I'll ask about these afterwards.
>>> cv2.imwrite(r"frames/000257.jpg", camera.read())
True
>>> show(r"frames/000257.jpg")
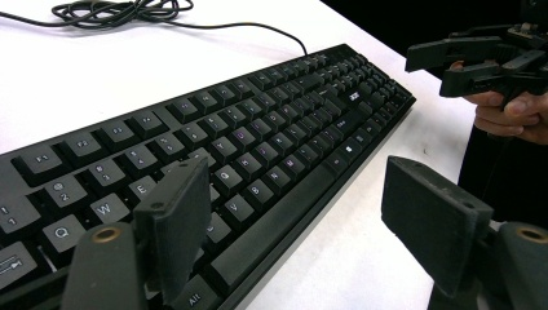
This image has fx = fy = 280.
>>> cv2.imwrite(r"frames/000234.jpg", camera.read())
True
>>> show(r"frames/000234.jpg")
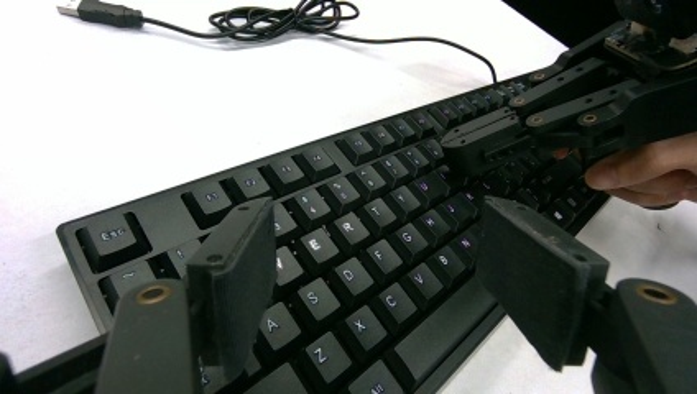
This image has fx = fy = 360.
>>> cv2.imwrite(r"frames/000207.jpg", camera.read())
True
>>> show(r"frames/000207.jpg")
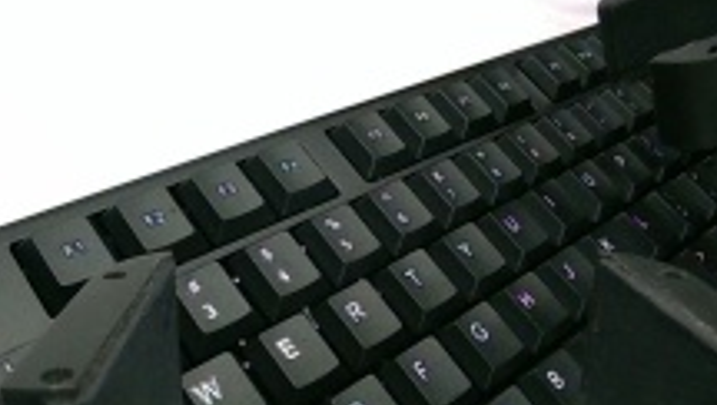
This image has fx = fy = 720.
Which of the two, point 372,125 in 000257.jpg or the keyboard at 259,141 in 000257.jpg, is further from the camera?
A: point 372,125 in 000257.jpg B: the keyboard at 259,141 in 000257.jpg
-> A
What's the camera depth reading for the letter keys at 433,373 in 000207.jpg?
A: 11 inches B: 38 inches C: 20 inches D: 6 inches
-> D
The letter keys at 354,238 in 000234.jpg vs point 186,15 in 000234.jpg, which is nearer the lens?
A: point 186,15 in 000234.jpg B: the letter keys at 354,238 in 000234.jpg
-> B
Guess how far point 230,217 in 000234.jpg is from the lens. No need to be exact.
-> 3 inches
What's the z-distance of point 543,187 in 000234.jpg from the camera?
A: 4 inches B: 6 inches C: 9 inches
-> C
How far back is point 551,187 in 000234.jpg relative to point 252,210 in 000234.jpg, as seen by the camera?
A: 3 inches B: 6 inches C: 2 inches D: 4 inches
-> B
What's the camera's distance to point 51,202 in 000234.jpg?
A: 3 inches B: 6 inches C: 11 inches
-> B
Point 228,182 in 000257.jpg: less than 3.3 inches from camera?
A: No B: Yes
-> A
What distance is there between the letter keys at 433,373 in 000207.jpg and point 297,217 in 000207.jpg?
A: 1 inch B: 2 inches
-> B
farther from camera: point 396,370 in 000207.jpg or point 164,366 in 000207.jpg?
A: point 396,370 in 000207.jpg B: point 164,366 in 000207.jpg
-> A
